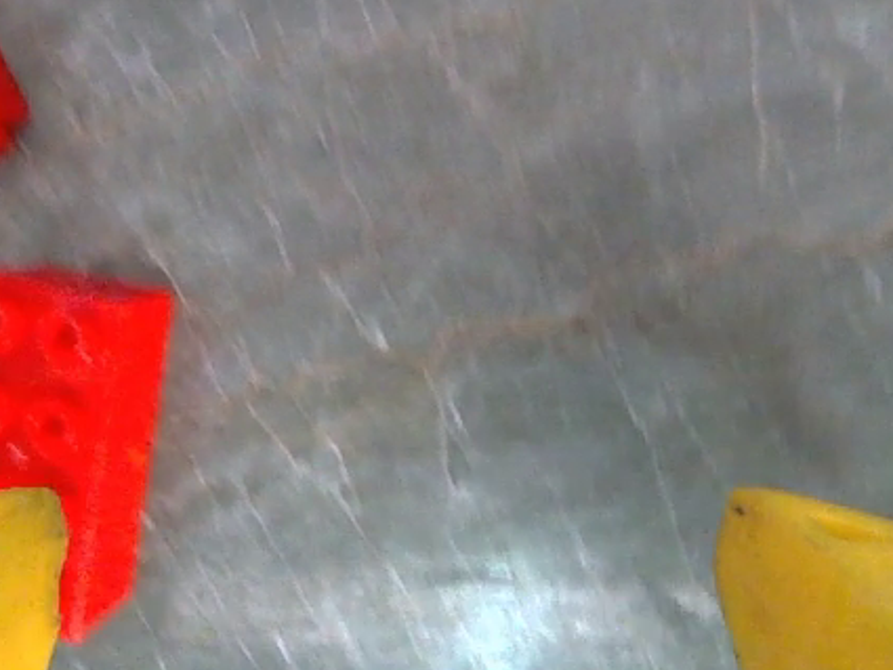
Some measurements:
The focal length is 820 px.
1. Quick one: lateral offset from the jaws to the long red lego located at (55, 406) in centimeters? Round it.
left 6
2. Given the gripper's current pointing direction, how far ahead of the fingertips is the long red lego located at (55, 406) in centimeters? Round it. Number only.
5
